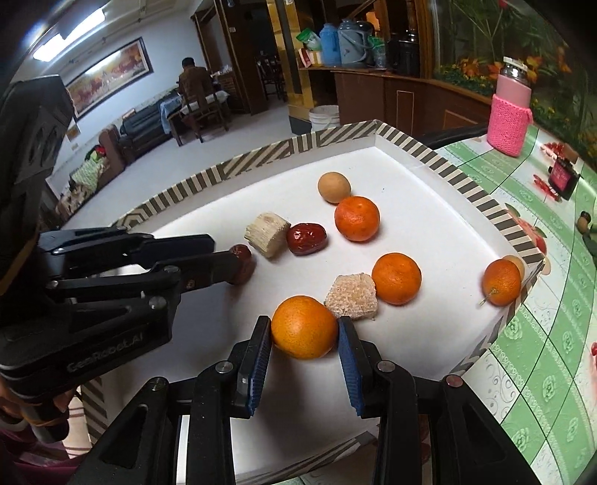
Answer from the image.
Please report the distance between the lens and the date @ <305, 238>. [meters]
Looks like 0.154 meters.
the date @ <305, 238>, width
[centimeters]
I'd put it at 2.8 centimeters.
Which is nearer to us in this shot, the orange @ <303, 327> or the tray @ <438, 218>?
That would be the orange.
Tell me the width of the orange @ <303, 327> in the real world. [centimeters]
Approximately 3.3 centimeters.
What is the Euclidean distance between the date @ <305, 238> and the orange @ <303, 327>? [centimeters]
I get 6.9 centimeters.
